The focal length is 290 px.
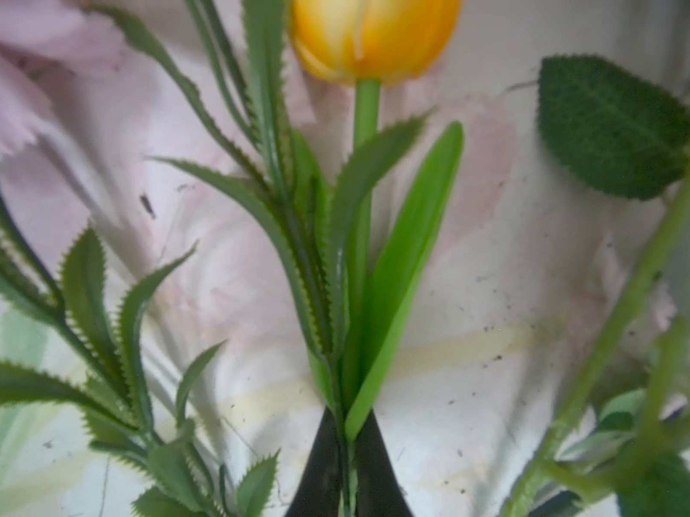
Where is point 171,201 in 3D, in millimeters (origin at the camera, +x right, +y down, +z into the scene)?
(-45, -14, 76)

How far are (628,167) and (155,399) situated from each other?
14.3 centimetres

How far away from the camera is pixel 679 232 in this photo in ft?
0.18

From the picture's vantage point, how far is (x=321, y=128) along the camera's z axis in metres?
0.07

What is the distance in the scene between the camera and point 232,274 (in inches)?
3.23

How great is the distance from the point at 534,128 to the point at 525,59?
1.6 cm

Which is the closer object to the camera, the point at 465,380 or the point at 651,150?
the point at 651,150

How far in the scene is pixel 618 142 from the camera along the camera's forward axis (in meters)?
0.07

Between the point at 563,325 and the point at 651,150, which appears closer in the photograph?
the point at 651,150

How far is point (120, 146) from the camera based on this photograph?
0.07 meters

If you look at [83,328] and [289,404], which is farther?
[289,404]

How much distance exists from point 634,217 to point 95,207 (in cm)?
14.7

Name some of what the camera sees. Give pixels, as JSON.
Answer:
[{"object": "yellow tulip bloom", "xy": [369, 35]}]

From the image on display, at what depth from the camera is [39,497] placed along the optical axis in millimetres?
103

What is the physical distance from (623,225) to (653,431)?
5.0cm

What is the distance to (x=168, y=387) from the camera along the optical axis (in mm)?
91

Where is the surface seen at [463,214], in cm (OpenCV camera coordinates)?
(3.3, -1.1, 7.9)

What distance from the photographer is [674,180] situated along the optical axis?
68 mm
